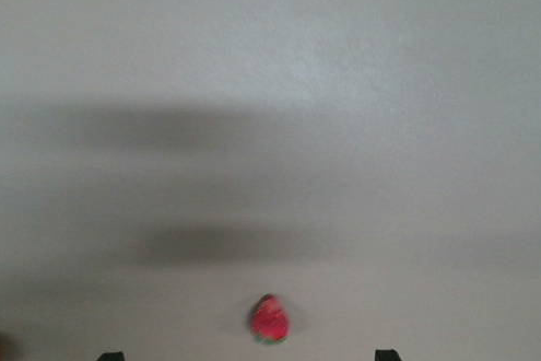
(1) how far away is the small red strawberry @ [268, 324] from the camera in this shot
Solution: 346 millimetres.
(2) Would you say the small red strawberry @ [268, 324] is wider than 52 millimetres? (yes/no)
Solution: No.
